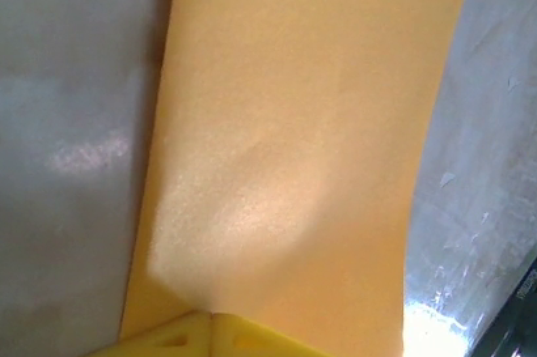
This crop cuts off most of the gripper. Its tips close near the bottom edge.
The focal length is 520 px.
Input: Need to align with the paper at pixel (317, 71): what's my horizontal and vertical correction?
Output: Right by 1.9 centimeters; up by 4.5 centimeters.
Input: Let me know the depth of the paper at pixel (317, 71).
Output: Around 9.0 centimeters.
